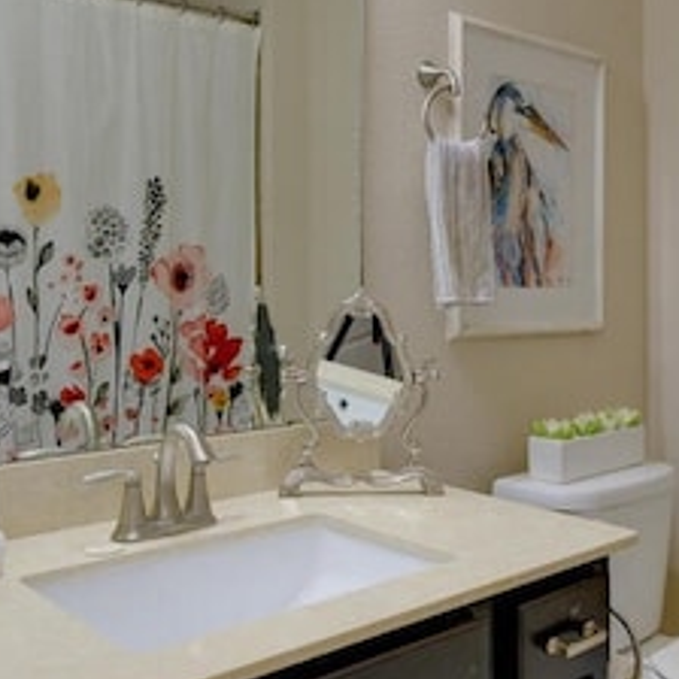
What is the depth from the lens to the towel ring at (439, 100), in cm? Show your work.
Opposite edges: (426, 60), (436, 138)
Actual size across the view ≈ 15.6 cm
Apparent size = √((436 − 426)² + (138 − 60)²) = 79 px
Focal length ≈ 940 px
Depth = focal length × actual size / apparent size = 940 × 15.6 / 79 = 185.6 cm
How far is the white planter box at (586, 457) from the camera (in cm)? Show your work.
Opposite edges: (527, 462), (646, 449)
Actual size across the view ≈ 24.7 cm
Apparent size = √((646 − 527)² + (462 − 449)²) = 120 px
Depth = focal length × actual size / apparent size = 940 × 24.7 / 120 = 193.5 cm
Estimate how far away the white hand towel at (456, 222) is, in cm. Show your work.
Opposite edges: (454, 137), (465, 306)
Actual size across the view ≈ 33.6 cm
Apparent size = √((465 − 454)² + (306 − 137)²) = 169 px
Depth = focal length × actual size / apparent size = 940 × 33.6 / 169 = 186.9 cm
